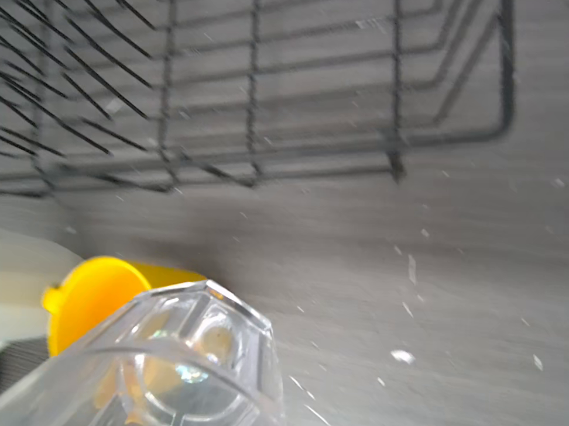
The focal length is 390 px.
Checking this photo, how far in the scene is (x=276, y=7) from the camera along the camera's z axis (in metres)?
0.345

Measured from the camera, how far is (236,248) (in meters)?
0.319

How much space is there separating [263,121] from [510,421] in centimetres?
27.0

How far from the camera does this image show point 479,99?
11.05 inches

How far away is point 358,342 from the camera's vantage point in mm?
272

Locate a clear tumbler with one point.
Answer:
(148, 423)

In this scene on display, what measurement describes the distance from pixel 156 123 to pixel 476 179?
271 millimetres

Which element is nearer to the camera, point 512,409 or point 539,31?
point 512,409

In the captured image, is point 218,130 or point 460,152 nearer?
point 460,152

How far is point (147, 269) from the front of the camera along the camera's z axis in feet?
0.811

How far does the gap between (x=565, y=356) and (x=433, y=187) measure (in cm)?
13.0

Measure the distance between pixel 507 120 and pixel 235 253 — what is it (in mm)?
217

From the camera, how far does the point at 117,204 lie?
36.8 cm

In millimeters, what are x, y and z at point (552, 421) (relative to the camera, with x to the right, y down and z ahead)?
(164, 119, 223)

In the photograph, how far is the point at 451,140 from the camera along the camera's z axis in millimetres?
279

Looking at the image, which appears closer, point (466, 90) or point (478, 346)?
point (478, 346)

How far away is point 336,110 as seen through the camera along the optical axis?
1.027 feet

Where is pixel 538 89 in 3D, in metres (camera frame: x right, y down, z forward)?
(0.171, -0.077, 0.269)
